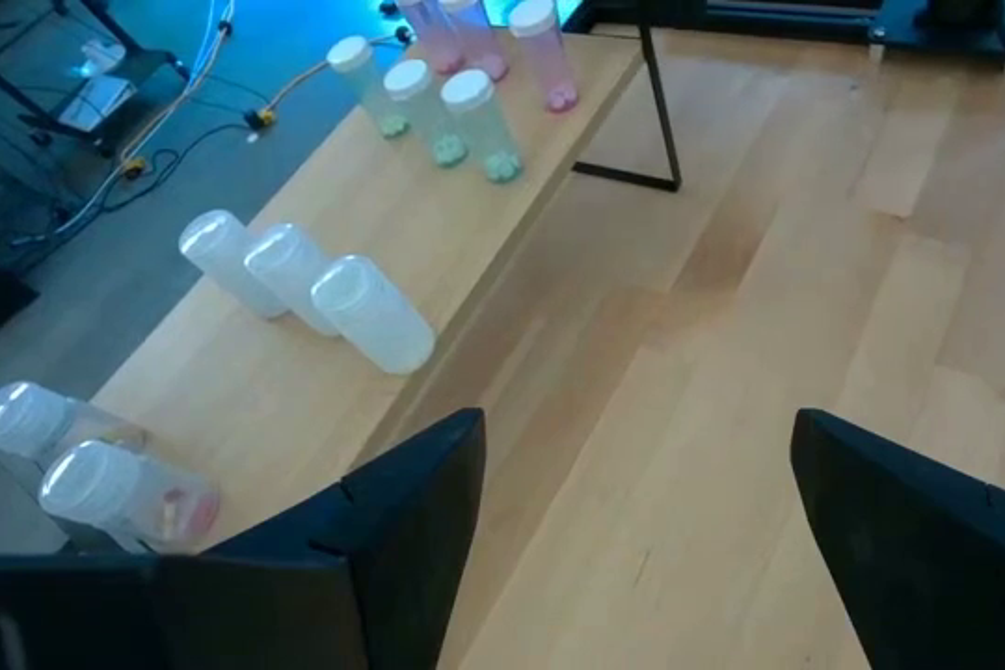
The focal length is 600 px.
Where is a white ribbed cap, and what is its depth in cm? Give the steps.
Location: (25, 410)
Opposite edges: (14, 452), (35, 385)
Span in pixels = sqrt((35 - 14)^2 + (452 - 385)^2) = 70 px
Actual span ≈ 3.3 cm
Depth = focal length * actual span / span in pixels = 600 * 3.3 / 70 = 28.3 cm
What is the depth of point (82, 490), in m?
0.25
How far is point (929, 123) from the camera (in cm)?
49.2
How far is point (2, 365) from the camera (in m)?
2.03
